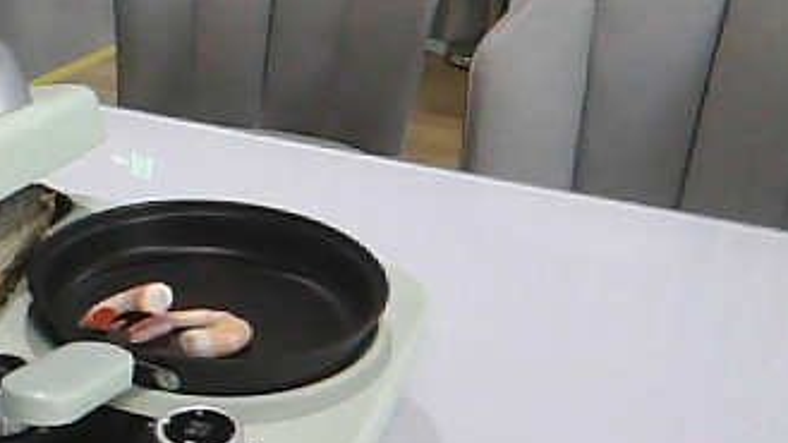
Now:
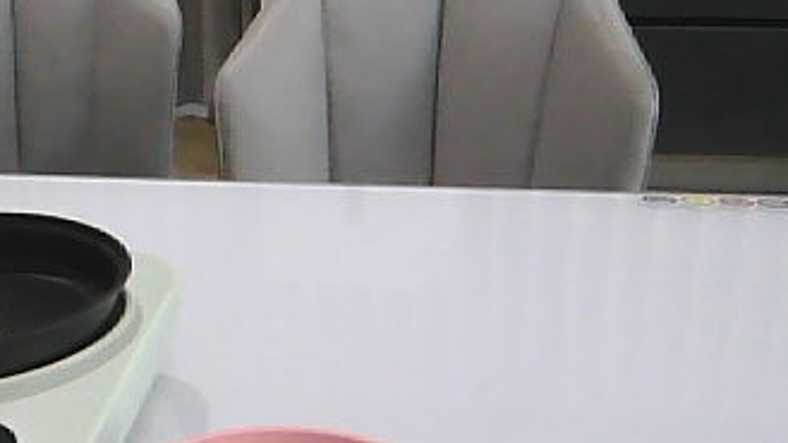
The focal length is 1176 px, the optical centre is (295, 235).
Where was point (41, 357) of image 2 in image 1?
[295, 379]
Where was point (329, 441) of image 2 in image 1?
out of view
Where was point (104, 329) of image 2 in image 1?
[356, 354]
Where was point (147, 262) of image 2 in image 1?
[400, 281]
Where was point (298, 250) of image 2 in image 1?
[545, 268]
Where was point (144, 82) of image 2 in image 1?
[397, 32]
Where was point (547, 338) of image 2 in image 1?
out of view
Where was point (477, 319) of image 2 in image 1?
[731, 384]
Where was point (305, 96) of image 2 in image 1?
[564, 79]
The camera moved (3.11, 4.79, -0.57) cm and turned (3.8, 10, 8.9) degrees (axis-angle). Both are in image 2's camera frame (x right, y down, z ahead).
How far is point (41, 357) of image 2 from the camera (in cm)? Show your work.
Same point in image 1: (295, 379)
Lens distortion: small
Corrected for the turn = (295, 379) rotated by (-3.8, -10, -8.9) degrees = (117, 476)
Disparity in y = 476 - 357 = 119 px
Pixels from centre = 476 - 235 = 241 px
Depth = (focal length * move down - pixels from centre * move ahead) / disparity = (1176 * 4.79 - 241 * (-0.57)) / 119 = (5633.04 - (-137.37)) / 119 = 5770.41 / 119 = 48.5 cm
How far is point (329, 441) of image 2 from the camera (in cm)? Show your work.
Same point in image 1: out of view, so can't triangulate
Depth: about 43.4 cm
